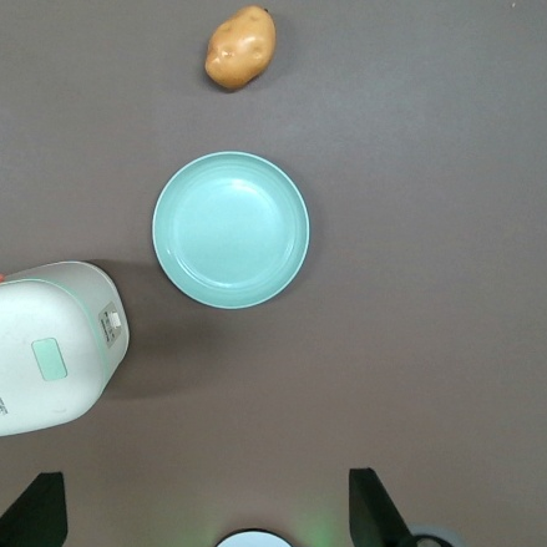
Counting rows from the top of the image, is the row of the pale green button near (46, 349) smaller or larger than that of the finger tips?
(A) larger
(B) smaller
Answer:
(B)
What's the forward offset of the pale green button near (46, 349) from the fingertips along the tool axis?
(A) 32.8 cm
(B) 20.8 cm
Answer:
(A)
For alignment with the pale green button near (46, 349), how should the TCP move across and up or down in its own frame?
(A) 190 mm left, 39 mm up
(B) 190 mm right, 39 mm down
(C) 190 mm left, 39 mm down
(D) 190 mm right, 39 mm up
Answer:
(C)
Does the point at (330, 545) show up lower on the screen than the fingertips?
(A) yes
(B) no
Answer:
(A)
